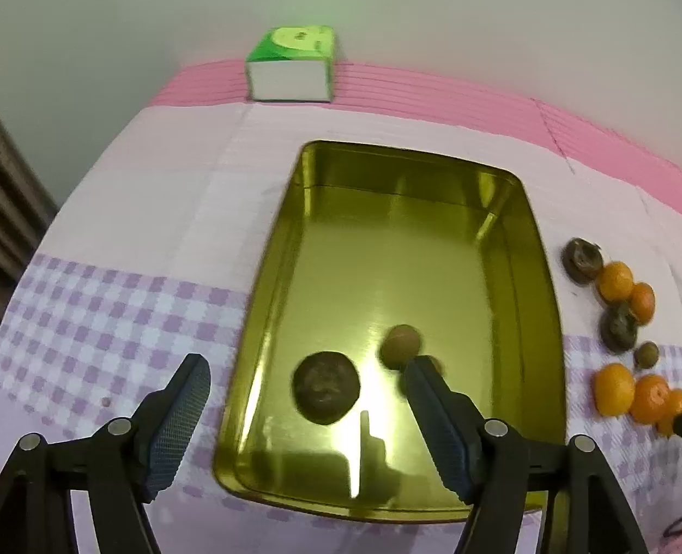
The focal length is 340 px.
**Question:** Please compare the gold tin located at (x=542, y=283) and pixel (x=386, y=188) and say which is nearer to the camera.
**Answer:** The gold tin located at (x=542, y=283), I think.

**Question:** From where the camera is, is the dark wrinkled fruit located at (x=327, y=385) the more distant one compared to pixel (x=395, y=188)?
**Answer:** no

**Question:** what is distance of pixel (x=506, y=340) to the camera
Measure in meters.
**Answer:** Depth: 0.210m.

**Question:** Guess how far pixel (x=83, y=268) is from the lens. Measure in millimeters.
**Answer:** 219mm, roughly.

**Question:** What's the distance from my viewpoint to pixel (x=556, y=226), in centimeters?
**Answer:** 27.0cm, roughly.

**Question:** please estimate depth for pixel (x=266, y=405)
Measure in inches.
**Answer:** Somewhere near 7.1in.

